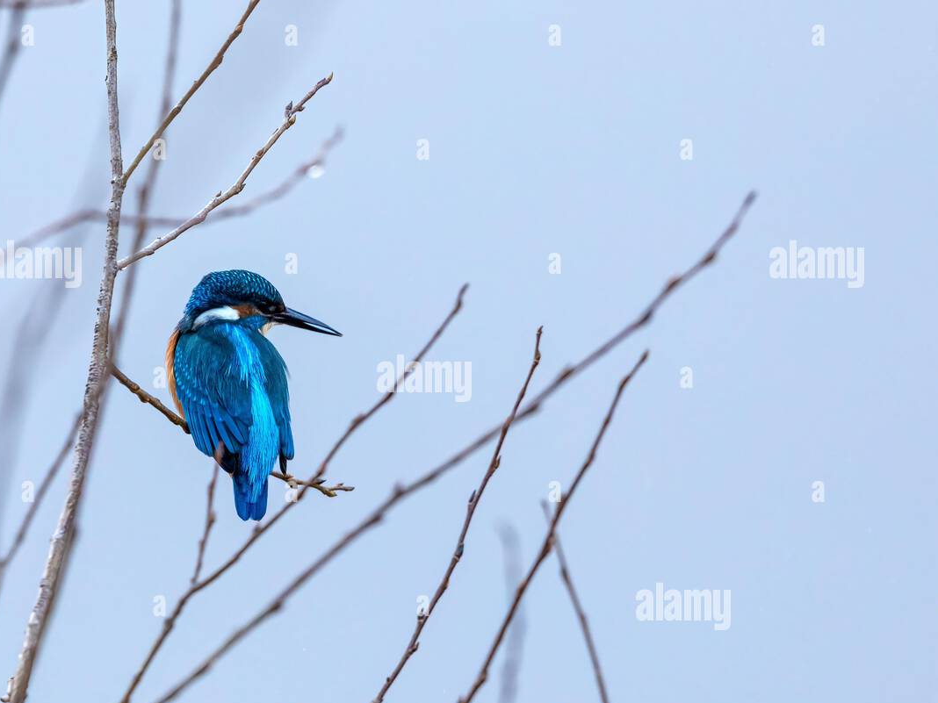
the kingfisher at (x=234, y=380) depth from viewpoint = 80cm
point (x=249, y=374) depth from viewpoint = 81cm
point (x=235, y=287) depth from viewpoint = 87cm
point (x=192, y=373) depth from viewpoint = 82cm
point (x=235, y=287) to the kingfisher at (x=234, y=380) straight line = 9cm
